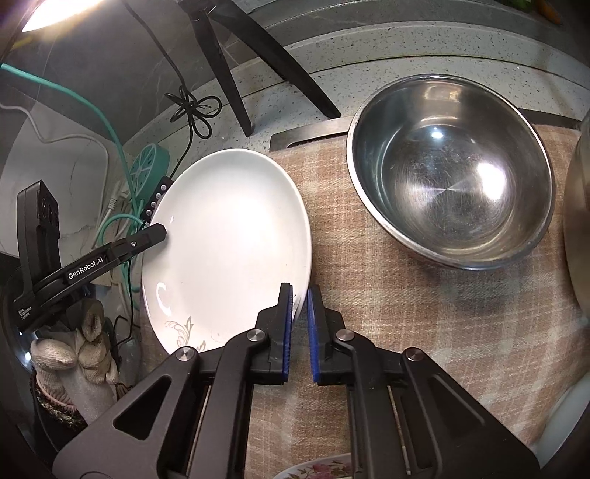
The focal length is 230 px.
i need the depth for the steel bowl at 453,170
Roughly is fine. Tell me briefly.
About 10 cm from the camera.
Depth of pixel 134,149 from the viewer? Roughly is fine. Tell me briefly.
Estimated at 37 cm.
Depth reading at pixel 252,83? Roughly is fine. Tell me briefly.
About 25 cm.
